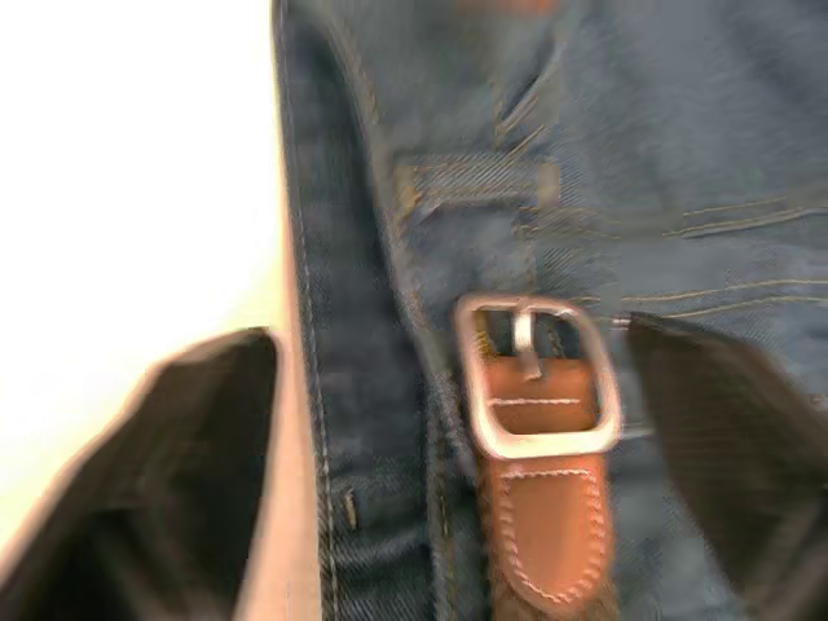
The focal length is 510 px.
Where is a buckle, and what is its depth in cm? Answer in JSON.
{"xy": [501, 445], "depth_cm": 10.3}
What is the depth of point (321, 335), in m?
0.120
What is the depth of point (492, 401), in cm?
10.7
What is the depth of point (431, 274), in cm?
12.9
